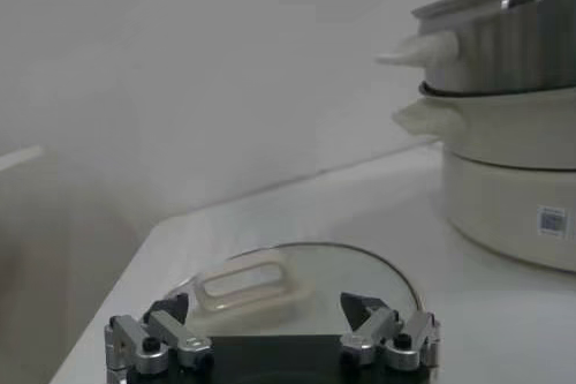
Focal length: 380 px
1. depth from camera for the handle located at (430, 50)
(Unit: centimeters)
29.5 cm.
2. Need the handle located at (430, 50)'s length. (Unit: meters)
0.068 m.
